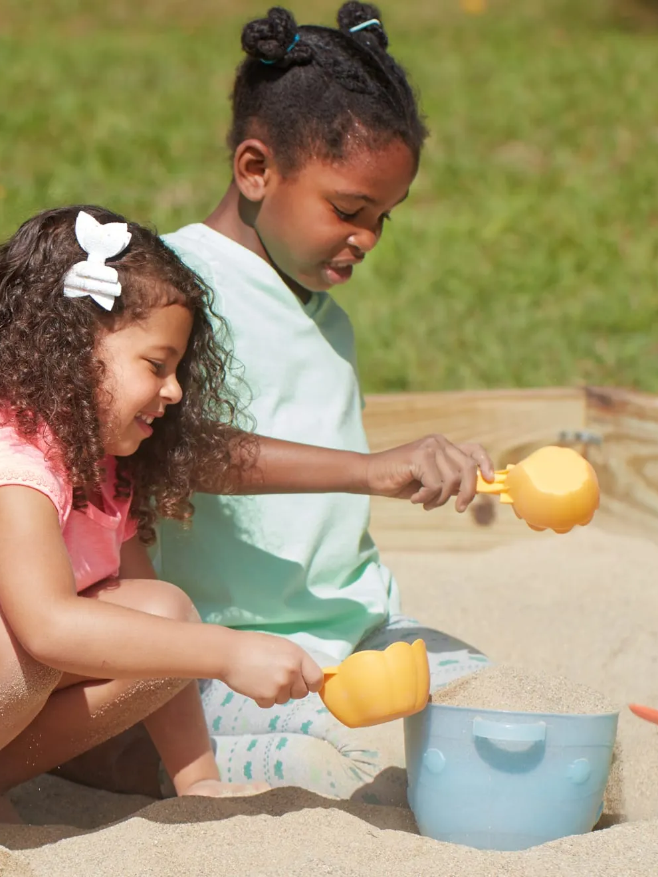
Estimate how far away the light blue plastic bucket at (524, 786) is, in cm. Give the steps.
Edges: (405, 768), (610, 768)
Actual size ≈ 17.4 cm
Size in pixels = 610 − 405 = 205 px
Focal length ≈ 3640 px
Distance from the camera = focal length × actual size / size in pixels = 3640 × 17.4 / 205 = 309.0 cm
